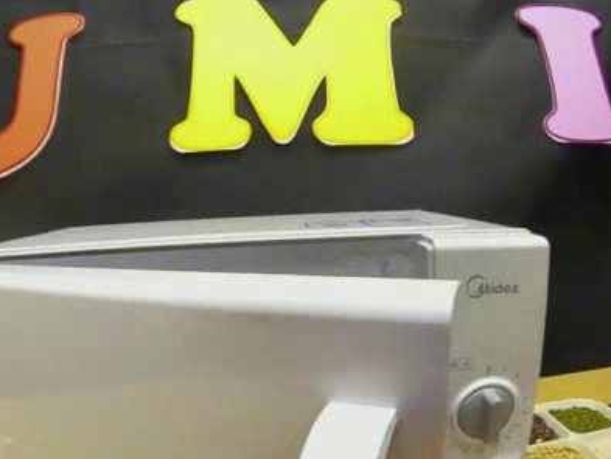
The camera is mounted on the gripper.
| the microwave door seen at (160, 409) z distance from camera (meters) | 0.15 |
